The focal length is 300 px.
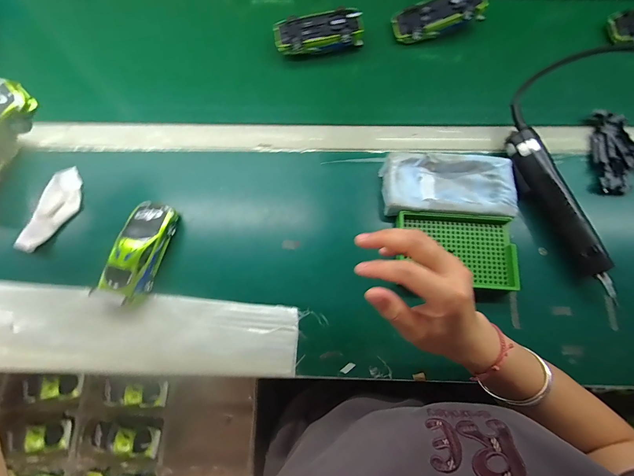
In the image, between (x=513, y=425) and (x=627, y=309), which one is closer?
(x=513, y=425)

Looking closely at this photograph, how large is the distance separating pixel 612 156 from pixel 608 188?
0.163 ft

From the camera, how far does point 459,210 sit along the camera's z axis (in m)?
0.38

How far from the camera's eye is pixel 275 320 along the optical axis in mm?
373

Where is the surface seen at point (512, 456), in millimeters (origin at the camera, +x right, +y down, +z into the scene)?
(141, 158, 219)

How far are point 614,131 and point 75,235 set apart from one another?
2.458ft

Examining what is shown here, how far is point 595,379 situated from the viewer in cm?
34.3

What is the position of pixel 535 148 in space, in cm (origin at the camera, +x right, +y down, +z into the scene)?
(27.6, -11.3, 38.3)

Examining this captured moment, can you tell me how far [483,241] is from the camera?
14.87 inches

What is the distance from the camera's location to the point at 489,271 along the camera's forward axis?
368 mm

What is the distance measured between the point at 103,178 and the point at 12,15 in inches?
22.80

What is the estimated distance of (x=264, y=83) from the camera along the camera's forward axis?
2.675 feet

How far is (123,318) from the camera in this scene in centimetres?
37.0

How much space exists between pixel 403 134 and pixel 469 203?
13.7cm

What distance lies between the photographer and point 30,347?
1.190ft

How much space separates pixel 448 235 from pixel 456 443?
0.23 metres

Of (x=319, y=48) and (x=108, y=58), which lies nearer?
(x=319, y=48)

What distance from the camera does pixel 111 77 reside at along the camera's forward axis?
0.81 meters

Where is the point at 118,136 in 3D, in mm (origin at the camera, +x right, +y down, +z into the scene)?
(-297, -152, 453)

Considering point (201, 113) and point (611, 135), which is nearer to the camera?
point (611, 135)

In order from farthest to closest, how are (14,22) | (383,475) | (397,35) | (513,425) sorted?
(14,22) → (397,35) → (513,425) → (383,475)

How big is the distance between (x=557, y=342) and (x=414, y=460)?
0.26 meters

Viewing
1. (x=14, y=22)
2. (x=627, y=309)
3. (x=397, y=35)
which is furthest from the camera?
(x=14, y=22)
